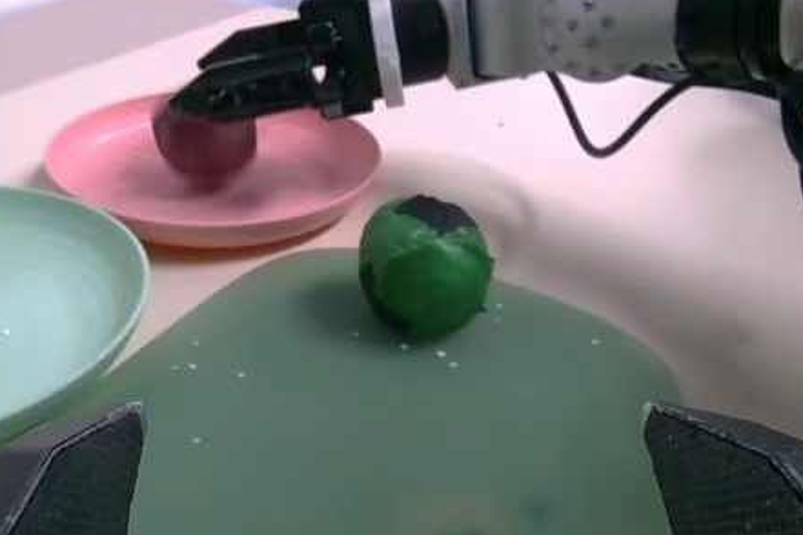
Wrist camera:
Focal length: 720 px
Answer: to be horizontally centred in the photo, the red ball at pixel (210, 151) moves right.
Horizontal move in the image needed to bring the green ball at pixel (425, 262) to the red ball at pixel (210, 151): left.
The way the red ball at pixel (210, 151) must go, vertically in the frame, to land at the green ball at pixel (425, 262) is down.
